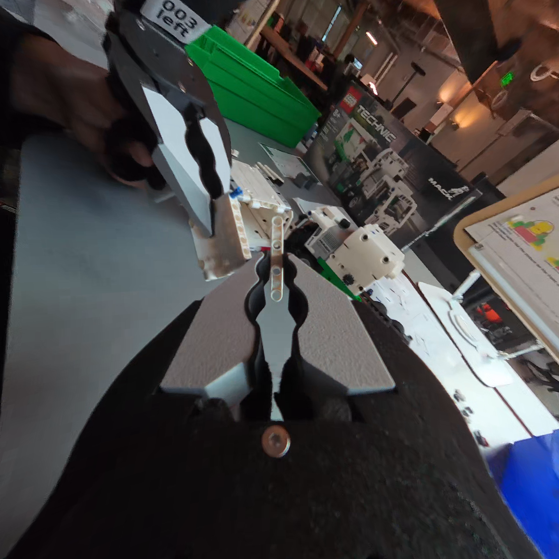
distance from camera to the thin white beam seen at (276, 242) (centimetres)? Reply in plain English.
The thin white beam seen at (276, 242) is at a depth of 14.7 centimetres.

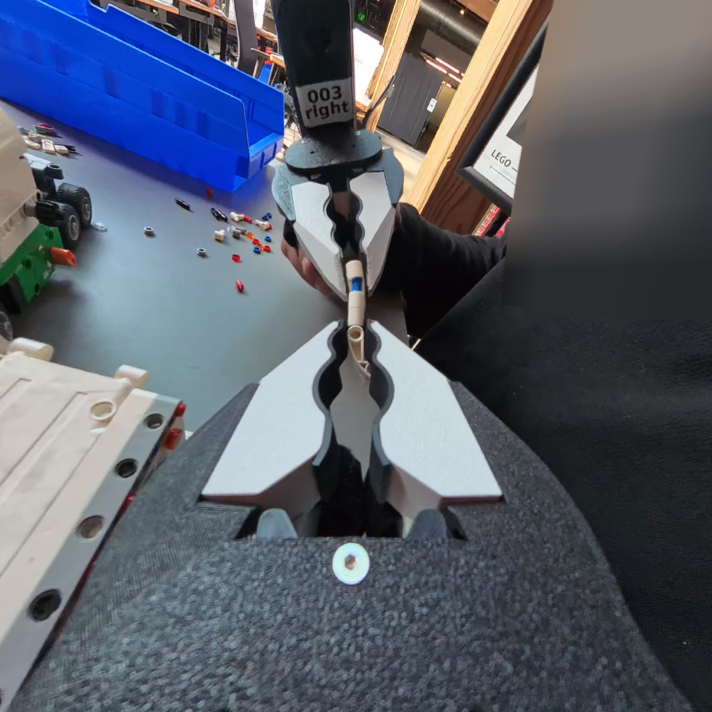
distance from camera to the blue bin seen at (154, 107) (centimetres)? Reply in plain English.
The blue bin seen at (154, 107) is at a depth of 32.8 centimetres.

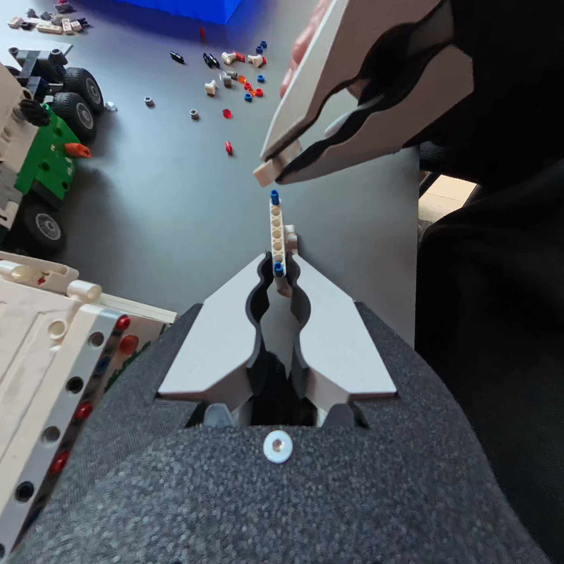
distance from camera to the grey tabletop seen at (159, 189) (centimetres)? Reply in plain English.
The grey tabletop seen at (159, 189) is at a depth of 19.3 centimetres.

